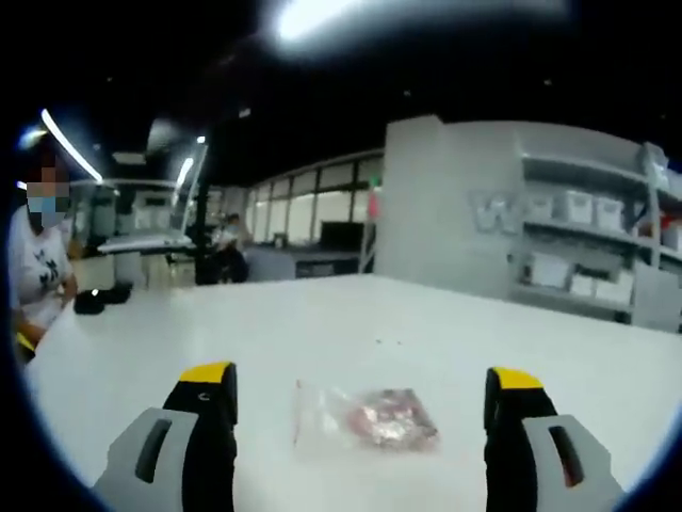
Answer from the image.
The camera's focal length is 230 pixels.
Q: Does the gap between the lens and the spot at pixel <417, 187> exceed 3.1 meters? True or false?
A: false
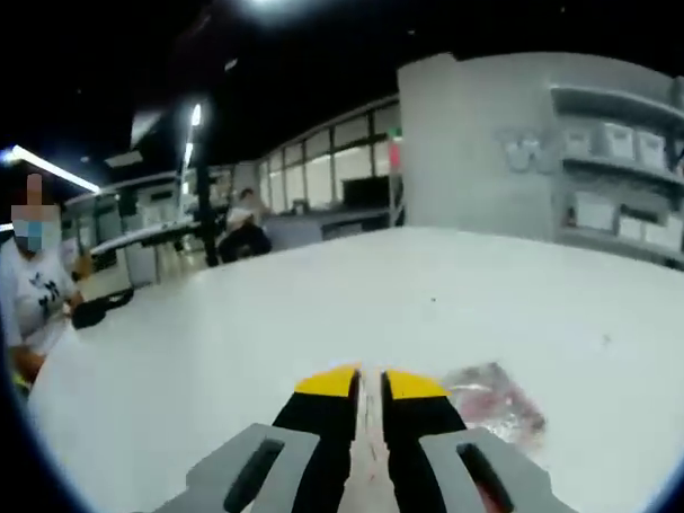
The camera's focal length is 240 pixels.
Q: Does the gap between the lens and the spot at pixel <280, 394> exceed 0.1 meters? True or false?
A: true
